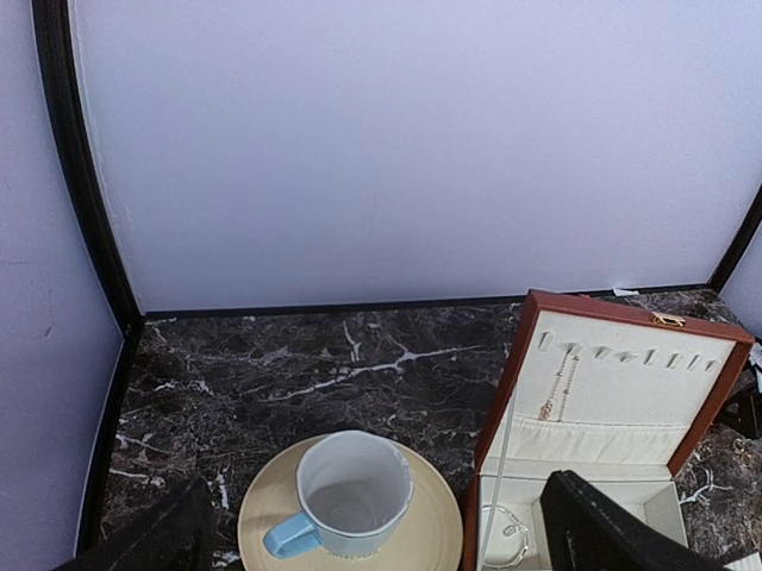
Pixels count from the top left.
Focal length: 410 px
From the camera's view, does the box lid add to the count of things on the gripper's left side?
no
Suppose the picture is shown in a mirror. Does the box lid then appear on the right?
no
